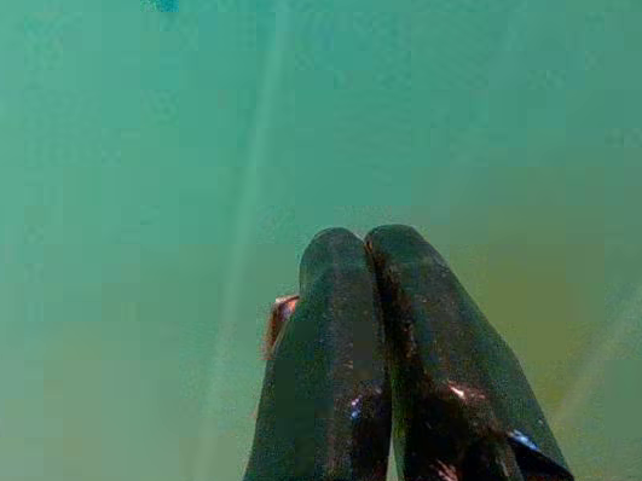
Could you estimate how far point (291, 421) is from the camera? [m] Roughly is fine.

0.06 metres

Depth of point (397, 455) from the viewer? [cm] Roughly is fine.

7 centimetres

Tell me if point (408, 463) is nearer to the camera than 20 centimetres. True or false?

true

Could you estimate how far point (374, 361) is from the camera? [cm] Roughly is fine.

6 centimetres

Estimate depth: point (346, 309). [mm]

68 millimetres

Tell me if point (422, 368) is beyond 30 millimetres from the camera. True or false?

true

